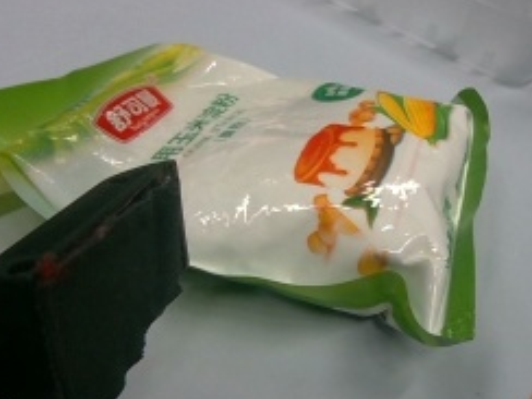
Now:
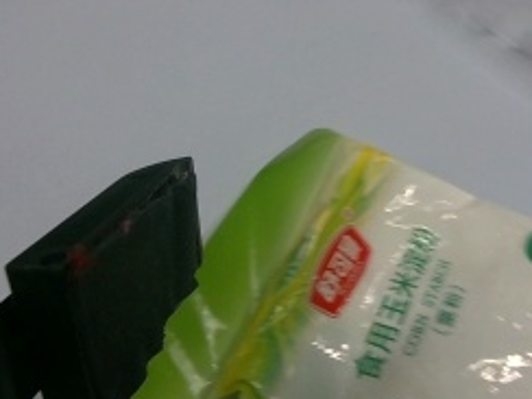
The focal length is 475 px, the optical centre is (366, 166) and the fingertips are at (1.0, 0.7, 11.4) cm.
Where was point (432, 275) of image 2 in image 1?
[225, 117]
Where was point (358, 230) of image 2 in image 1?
[161, 91]
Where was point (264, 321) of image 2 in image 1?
[40, 127]
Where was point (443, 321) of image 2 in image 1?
[223, 135]
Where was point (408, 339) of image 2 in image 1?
[189, 149]
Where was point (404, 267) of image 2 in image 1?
[202, 116]
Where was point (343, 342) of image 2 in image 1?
[128, 157]
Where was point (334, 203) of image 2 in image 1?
[137, 69]
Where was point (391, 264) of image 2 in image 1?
[190, 115]
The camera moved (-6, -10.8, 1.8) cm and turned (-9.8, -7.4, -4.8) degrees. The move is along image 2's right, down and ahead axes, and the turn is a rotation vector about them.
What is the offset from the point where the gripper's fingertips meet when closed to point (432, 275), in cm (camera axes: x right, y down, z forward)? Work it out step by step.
Same point in image 1: (225, 117)
Lens distortion: small
Corrected for the turn = (225, 117) rotated by (9.8, 7.4, 4.8) degrees = (294, 26)
Disparity in y = 26 - 275 = -249 px
Pixels from centre = 26 - 166 = -140 px
Depth = (focal length · move down - pixels from centre · move ahead) / disparity = (475 · (-10.8) - (-140) · 1.8) / (-249) = (-5130 - (-252)) / (-249) = -4878 / (-249) = 19.6 cm
Right of the camera = (x - centre x) · depth / focal length = (432 - 366) · 19.6 / 475 = 2.7 cm
Down from the camera = (y - centre y) · depth / focal length = (275 - 166) · 19.6 / 475 = 4.5 cm
From the fingertips = (right, down, depth) - fingertips = (2.7, 4.5, 19.6) - (1.0, 0.7, 11.4) = (1.7, 3.8, 8.2) cm
Would the fingertips close on that exact spot? no
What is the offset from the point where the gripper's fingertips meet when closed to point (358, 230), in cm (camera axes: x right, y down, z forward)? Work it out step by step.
Same point in image 1: (161, 91)
Lens distortion: small
Corrected for the turn = (161, 91) rotated by (9.8, 7.4, 4.8) degrees = (233, -5)
Disparity in y = -5 - 230 = -235 px
Pixels from centre = -5 - 166 = -171 px
Depth = (focal length · move down - pixels from centre · move ahead) / disparity = (475 · (-10.8) - (-171) · 1.8) / (-235) = (-5130 - (-307.8)) / (-235) = -4822.2 / (-235) = 20.5 cm
Right of the camera = (x - centre x) · depth / focal length = (358 - 366) · 20.5 / 475 = -0.3 cm
Down from the camera = (y - centre y) · depth / focal length = (230 - 166) · 20.5 / 475 = 2.8 cm
From the fingertips = (right, down, depth) - fingertips = (-0.3, 2.8, 20.5) - (1.0, 0.7, 11.4) = (-1.3, 2.1, 9.1) cm
Would the fingertips close on that exact spot? no
